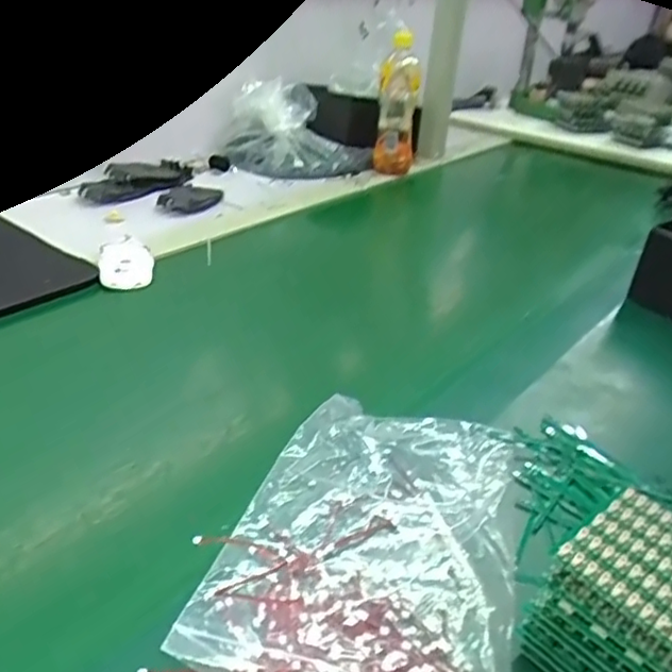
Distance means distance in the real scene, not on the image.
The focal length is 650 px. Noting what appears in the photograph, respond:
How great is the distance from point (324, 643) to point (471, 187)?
4.882 ft

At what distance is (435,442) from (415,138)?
2.869 feet

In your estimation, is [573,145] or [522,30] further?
[522,30]

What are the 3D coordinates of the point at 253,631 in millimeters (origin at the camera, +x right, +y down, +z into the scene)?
(-44, 159, 353)

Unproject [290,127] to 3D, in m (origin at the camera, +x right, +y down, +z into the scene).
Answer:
(-0.077, -0.354, 1.108)

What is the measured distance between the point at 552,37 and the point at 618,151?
399mm

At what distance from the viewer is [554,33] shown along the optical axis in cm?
152.4

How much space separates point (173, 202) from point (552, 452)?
63.9 cm

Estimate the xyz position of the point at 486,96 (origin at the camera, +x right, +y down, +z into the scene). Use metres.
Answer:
(0.411, -0.655, 1.785)

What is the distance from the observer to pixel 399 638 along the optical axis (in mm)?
342

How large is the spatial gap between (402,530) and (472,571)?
2.00 inches

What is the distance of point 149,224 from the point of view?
901mm

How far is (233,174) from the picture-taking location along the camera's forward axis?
1.074 meters

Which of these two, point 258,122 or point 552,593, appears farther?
point 258,122

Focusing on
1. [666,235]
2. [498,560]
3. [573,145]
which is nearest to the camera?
[498,560]

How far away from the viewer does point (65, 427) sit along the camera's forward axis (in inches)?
21.75

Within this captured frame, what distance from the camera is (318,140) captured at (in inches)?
44.15

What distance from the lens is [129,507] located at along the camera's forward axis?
0.434 m

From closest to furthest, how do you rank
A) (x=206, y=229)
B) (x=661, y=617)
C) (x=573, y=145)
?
(x=661, y=617)
(x=206, y=229)
(x=573, y=145)

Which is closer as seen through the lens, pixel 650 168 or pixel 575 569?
pixel 575 569

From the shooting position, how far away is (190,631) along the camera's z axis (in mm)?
335

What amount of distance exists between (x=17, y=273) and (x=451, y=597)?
1.915ft

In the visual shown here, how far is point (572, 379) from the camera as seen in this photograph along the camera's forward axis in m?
0.596
